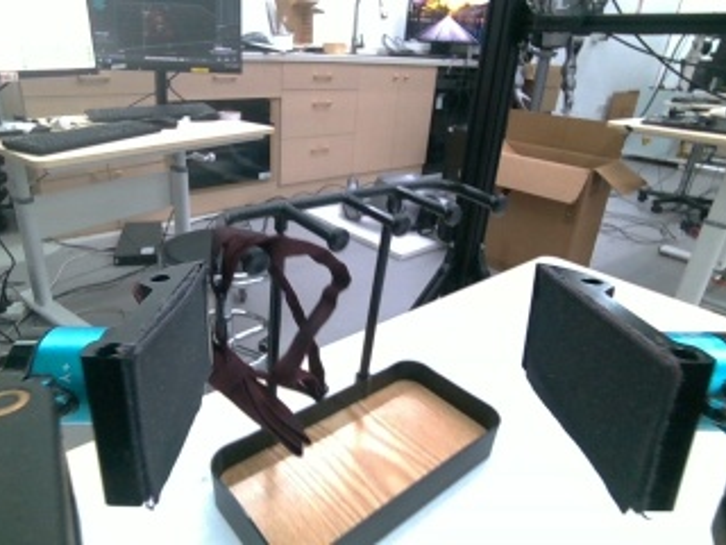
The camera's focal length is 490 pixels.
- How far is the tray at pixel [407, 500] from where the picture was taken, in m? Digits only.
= 0.31
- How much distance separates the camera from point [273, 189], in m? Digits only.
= 2.99
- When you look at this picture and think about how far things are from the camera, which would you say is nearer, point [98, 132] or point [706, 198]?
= point [98, 132]
